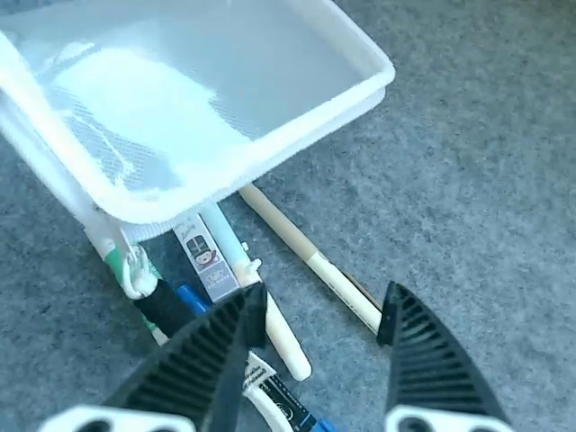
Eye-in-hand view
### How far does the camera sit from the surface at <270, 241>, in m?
About 0.236 meters from the camera.

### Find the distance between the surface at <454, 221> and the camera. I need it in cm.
It's roughly 25.1 centimeters from the lens.

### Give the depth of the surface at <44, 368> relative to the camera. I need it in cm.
It's 20.5 centimeters away.

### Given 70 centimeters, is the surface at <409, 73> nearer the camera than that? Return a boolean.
True

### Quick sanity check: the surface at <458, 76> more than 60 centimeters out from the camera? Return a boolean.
False

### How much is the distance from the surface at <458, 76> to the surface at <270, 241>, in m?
Somewhere around 0.180 meters.

